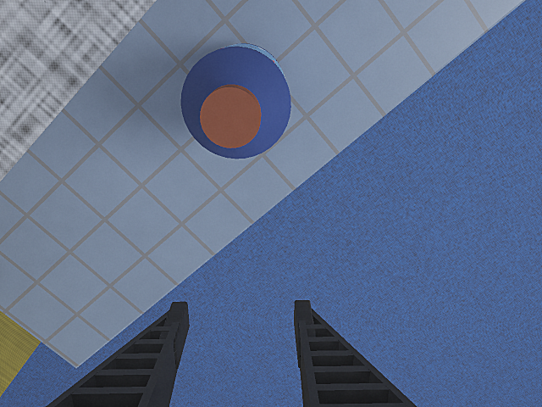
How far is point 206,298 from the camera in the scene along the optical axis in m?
1.41

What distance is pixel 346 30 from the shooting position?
1.077 ft

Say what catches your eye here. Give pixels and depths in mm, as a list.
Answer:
- bottle (235, 103): 213 mm

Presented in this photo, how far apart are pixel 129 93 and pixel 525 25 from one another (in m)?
1.15

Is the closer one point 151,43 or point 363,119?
point 151,43

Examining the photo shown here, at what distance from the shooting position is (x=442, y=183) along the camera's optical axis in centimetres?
127.7

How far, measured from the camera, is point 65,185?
1.218ft

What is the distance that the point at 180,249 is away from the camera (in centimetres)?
39.4

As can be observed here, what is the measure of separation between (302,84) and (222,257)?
1.06 meters

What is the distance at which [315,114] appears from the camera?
0.35m

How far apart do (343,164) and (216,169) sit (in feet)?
3.04

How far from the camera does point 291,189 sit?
0.37 meters

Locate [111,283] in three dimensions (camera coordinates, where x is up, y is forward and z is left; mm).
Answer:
(-74, 406, 148)

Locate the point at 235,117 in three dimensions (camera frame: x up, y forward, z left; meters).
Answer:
(0.042, 0.216, 0.018)

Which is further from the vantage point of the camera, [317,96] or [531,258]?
[531,258]

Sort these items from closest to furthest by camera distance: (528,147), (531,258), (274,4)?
(274,4) → (528,147) → (531,258)

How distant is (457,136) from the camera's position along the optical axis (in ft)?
4.03

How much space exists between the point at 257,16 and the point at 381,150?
971mm
